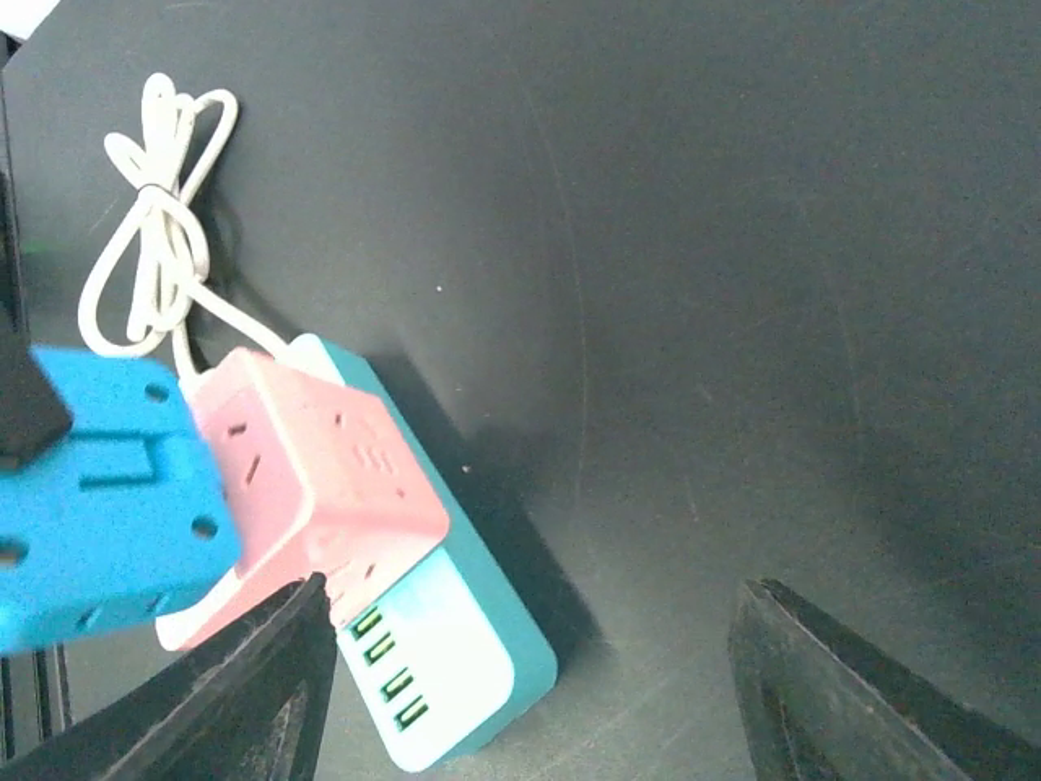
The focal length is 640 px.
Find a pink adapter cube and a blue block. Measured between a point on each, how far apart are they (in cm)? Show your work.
Pink adapter cube: pixel (331, 497), depth: about 15.1 cm
Blue block: pixel (117, 532), depth: about 12.7 cm
Offset in the image plane: about 3.7 cm
Depth offset = 15.1 - 12.7 = 2.4 cm
Distance = sqrt(offset in the image plane^2 + depth offset^2) = sqrt(3.7^2 + 2.4^2) = 4.4 cm
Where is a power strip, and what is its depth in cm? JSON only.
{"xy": [449, 658], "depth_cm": 18.5}
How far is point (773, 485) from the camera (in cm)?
18.8
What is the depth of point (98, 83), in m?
0.476
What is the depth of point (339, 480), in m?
0.158
